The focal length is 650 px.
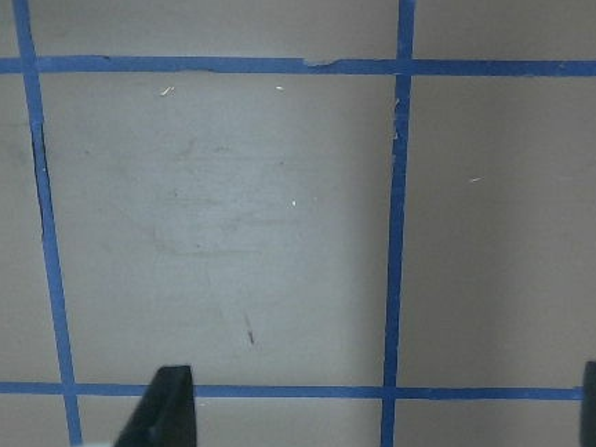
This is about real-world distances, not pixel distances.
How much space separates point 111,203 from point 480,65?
10.28 inches

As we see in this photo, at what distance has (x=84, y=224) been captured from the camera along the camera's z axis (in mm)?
453

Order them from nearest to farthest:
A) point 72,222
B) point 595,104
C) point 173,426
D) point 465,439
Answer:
point 173,426
point 595,104
point 72,222
point 465,439

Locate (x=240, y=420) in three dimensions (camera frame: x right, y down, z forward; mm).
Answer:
(-43, 149, 495)

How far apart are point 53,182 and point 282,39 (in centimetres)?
18.2

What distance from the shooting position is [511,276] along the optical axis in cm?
44.5

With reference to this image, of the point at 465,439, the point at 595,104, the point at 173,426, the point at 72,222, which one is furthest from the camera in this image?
the point at 465,439

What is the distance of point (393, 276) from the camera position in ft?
1.479

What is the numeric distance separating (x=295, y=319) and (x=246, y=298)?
3.9 centimetres

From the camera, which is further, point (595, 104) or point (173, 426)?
point (595, 104)

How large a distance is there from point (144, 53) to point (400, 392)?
299 mm

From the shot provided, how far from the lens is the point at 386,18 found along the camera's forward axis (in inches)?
15.63

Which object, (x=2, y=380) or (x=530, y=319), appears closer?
(x=530, y=319)

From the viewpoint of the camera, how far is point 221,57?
1.351ft

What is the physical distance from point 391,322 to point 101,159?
22.9 cm

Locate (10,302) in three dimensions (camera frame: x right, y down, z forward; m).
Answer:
(-0.205, 0.057, 0.476)

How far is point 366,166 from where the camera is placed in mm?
427

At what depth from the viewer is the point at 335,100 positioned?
1.361 ft

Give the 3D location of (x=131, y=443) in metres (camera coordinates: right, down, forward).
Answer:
(-0.029, 0.038, 0.114)

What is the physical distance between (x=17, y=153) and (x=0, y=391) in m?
0.185

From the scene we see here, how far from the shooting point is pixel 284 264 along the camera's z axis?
0.453m

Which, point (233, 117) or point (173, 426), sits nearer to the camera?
point (173, 426)

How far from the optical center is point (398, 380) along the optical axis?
476mm
